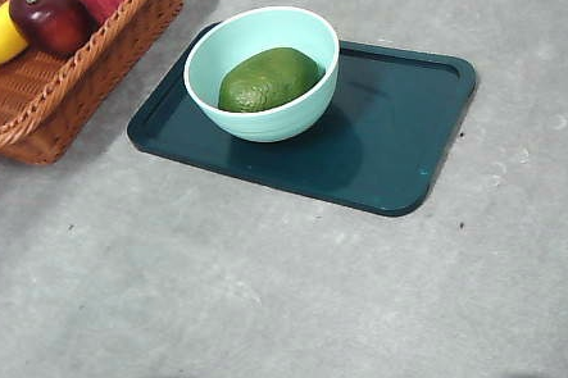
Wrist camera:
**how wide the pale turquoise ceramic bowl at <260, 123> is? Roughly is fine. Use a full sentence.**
From the image, the width of the pale turquoise ceramic bowl at <260, 123> is estimated at 12 cm.

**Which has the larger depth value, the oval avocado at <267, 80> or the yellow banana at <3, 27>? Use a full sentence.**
Out of the oval avocado at <267, 80> and the yellow banana at <3, 27>, the one further from the camera is the yellow banana.

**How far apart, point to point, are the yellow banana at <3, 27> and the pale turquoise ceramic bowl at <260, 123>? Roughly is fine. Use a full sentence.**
The straight-line distance between the yellow banana at <3, 27> and the pale turquoise ceramic bowl at <260, 123> is 30 cm.

